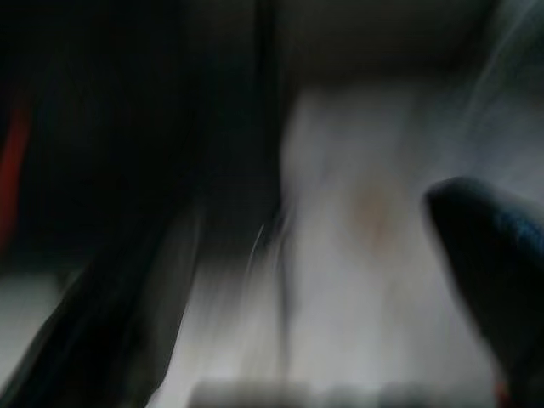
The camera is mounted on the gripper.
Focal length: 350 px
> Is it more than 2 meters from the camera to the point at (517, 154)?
no
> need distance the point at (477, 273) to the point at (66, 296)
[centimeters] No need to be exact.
roughly 9 centimeters
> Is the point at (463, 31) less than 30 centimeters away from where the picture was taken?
no
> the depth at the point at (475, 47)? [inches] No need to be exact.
roughly 33 inches
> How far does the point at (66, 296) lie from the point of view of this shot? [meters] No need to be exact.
roughly 0.06 meters
